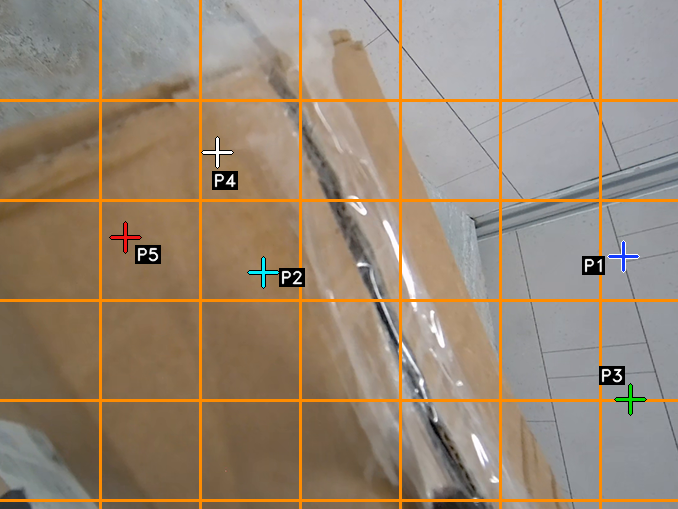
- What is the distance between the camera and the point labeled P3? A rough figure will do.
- about 696 millimetres
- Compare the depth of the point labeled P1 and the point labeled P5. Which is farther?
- the point labeled P1
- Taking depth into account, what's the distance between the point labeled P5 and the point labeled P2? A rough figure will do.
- about 26 millimetres
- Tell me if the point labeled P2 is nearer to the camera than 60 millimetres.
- no
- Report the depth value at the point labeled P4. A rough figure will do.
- about 76 millimetres
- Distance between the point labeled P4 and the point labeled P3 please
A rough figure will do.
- about 774 millimetres
